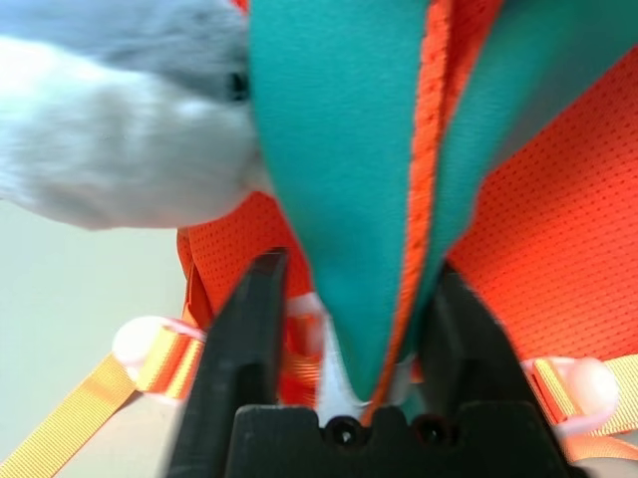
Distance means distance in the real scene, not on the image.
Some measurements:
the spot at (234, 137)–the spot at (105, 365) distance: 19.7cm.
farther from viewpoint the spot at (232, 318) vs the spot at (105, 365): The spot at (105, 365).
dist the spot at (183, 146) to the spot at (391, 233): 4.6cm.
